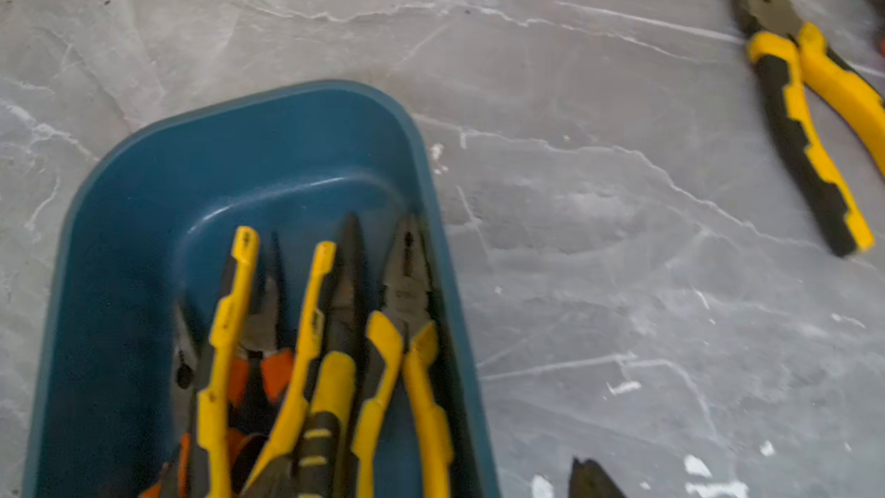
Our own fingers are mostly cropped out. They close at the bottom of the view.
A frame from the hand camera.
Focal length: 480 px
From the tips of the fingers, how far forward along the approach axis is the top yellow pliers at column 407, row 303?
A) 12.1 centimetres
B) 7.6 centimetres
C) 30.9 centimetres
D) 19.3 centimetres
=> A
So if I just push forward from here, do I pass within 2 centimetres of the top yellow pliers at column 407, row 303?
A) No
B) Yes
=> A
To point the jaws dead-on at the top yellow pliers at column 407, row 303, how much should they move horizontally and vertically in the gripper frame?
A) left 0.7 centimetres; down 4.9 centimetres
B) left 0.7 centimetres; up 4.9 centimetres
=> A
